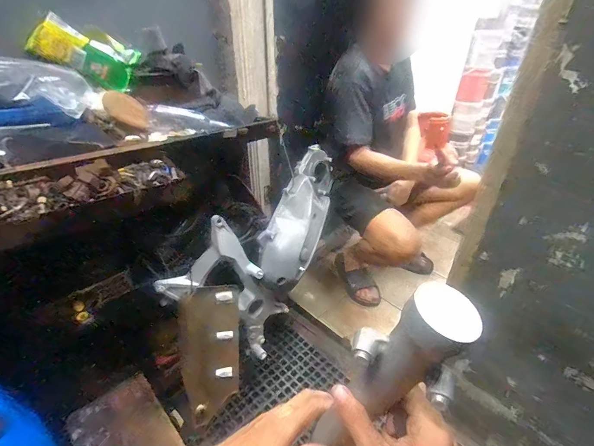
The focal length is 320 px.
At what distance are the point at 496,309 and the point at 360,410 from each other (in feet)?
1.611

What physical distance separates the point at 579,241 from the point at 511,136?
192mm

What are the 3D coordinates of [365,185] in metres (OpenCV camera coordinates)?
(0.244, -0.134, 1.125)

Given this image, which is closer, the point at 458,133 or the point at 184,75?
the point at 184,75

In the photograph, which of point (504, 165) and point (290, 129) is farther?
point (290, 129)

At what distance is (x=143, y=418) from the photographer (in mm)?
677

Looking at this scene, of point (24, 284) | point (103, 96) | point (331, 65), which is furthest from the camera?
point (331, 65)

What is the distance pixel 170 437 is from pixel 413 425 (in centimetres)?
62.1

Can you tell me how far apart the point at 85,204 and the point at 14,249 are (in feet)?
0.355

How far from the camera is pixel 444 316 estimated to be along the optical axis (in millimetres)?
200

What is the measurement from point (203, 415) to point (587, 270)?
2.612 feet

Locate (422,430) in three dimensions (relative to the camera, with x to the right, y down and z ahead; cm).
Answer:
(9.8, 16.1, 24.5)

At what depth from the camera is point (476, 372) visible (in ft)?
2.294

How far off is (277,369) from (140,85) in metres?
0.866

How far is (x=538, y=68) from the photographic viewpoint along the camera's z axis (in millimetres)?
453

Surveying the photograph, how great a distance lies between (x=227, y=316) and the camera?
741 mm

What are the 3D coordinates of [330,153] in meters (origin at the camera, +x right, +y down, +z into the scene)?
(0.116, -0.240, 1.093)

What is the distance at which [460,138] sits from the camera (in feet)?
6.590

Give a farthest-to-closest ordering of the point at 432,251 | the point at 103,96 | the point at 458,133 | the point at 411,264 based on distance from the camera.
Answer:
1. the point at 458,133
2. the point at 432,251
3. the point at 411,264
4. the point at 103,96

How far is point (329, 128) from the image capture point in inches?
42.54

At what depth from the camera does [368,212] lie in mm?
1136

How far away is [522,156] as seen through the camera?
505 millimetres

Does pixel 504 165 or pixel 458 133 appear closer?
pixel 504 165
